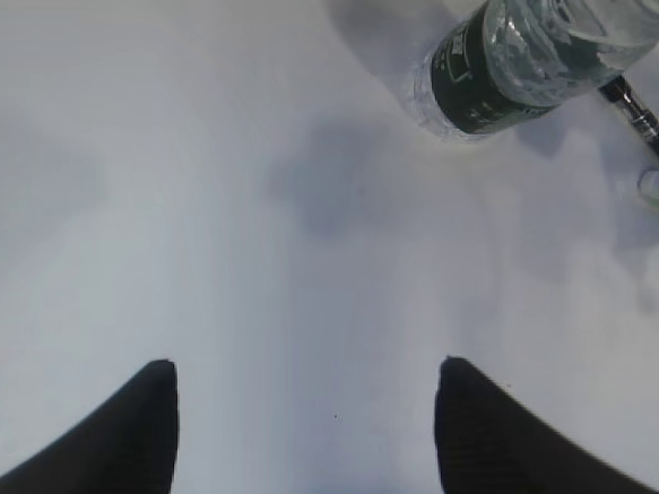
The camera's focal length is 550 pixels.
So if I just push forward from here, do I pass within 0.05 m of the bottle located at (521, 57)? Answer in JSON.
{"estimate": false}
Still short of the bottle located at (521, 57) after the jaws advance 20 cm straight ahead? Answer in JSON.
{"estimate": false}
